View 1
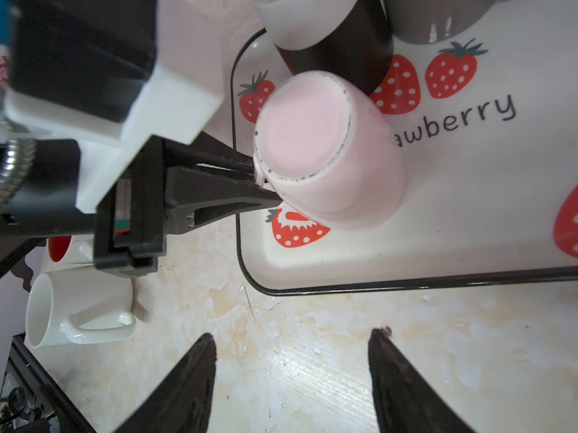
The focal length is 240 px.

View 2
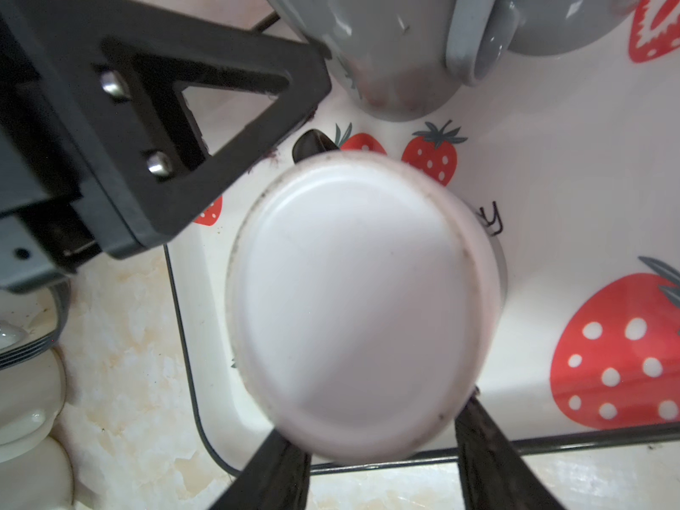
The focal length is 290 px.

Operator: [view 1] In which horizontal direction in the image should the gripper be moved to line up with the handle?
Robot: left
